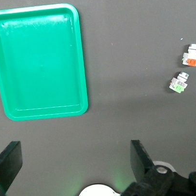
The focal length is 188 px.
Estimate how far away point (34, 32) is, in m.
0.549
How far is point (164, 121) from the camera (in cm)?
62.5
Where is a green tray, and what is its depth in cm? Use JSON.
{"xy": [36, 61], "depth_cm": 57.1}
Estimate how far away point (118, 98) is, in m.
0.603
